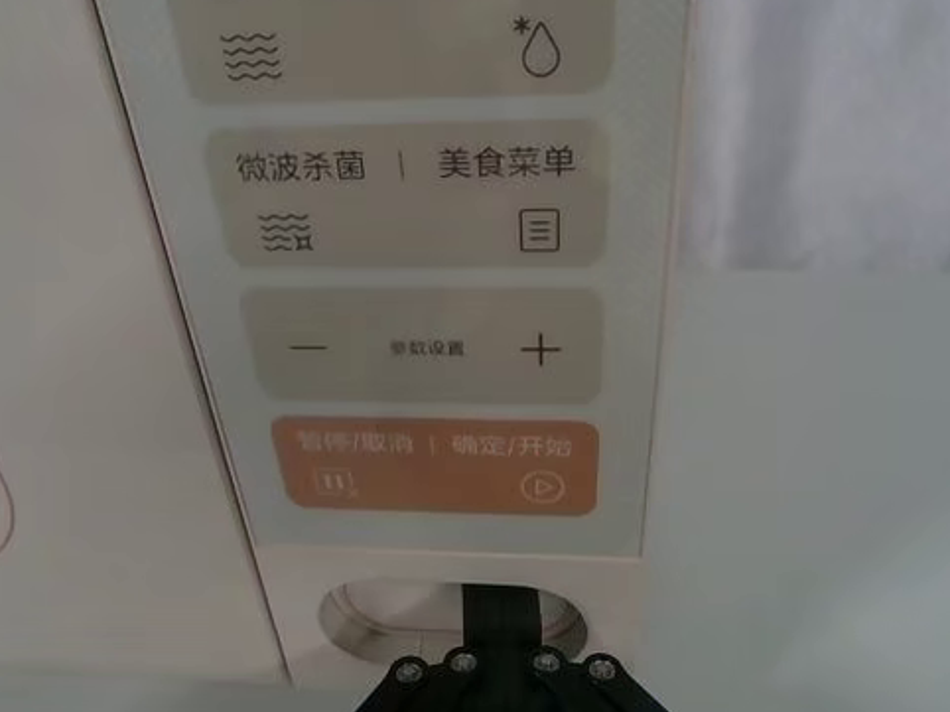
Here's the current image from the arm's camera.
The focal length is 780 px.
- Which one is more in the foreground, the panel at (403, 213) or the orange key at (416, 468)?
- the panel
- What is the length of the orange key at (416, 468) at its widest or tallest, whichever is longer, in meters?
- 0.058 m
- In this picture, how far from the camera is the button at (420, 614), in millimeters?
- 173 mm
